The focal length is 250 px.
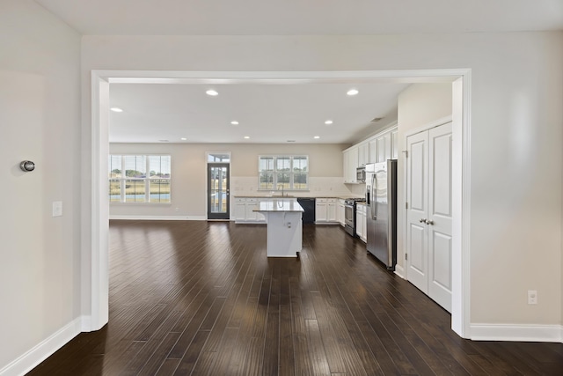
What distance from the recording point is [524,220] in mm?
2248

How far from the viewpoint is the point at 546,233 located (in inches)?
87.9

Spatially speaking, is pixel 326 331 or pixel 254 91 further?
pixel 254 91

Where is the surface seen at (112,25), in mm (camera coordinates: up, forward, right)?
(1402, 2191, -1467)

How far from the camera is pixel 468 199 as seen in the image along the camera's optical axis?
226cm

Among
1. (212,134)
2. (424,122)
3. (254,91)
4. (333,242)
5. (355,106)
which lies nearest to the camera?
(424,122)

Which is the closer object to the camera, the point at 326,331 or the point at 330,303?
the point at 326,331

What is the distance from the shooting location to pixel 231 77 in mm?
2326

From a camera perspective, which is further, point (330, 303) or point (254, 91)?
point (254, 91)

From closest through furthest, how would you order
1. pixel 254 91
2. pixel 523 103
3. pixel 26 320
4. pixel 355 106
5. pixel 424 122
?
1. pixel 26 320
2. pixel 523 103
3. pixel 424 122
4. pixel 254 91
5. pixel 355 106

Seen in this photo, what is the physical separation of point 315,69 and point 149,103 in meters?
3.44

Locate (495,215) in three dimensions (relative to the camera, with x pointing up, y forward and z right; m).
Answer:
(-0.24, 2.26, 1.91)

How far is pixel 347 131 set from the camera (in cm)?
679

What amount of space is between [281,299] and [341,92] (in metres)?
3.03

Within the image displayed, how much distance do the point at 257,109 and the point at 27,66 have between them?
10.8 ft

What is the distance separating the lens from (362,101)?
4250 millimetres

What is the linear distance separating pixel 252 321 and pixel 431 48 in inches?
120

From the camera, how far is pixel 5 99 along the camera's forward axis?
1724 millimetres

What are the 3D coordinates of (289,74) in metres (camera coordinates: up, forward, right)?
(1.04, 2.31, 0.08)

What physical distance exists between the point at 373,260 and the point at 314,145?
5.31 meters

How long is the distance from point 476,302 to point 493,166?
48.2 inches

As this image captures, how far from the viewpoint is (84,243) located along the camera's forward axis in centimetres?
232

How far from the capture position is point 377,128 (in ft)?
20.2
